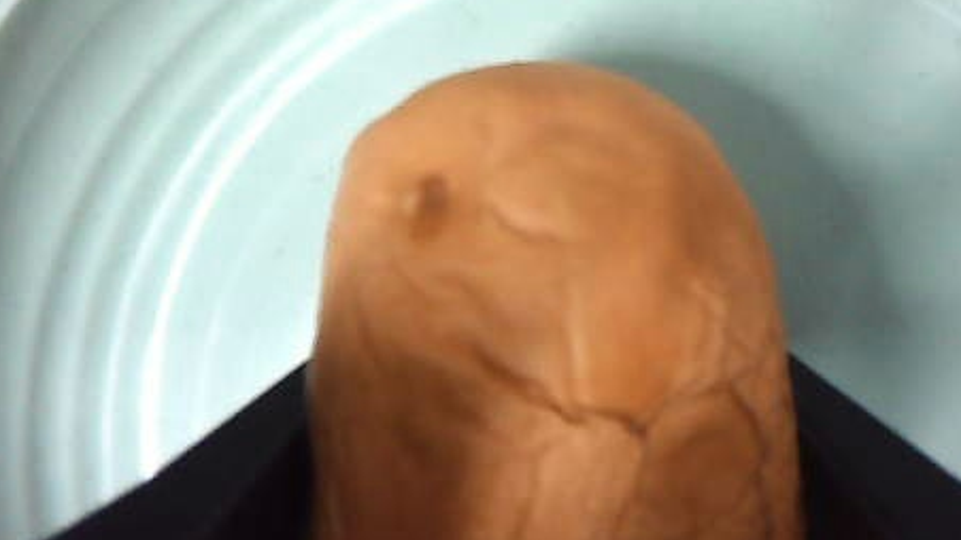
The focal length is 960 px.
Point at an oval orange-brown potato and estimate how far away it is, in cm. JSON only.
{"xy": [553, 422], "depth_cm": 7.9}
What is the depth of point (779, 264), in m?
0.128
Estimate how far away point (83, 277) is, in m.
0.143
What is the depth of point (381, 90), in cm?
13.8
